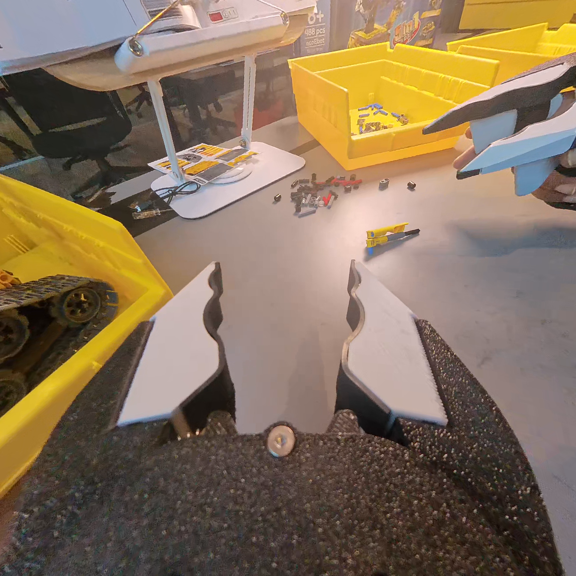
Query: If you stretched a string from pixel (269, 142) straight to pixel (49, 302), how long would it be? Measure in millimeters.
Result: 445 mm.
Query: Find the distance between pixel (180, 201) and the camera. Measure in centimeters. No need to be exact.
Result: 36 cm.
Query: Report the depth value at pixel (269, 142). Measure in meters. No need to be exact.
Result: 0.48 m.
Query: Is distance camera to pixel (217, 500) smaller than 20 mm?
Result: No.
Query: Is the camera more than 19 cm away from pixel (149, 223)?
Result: Yes.
